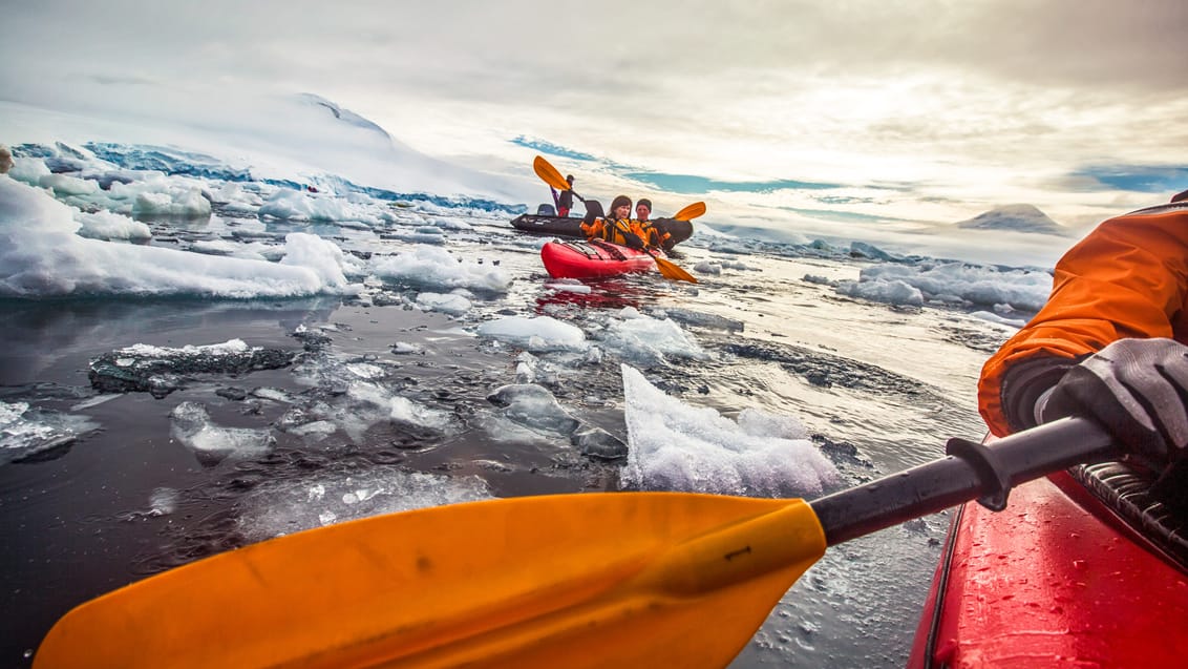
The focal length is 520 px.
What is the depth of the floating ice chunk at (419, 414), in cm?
252.9
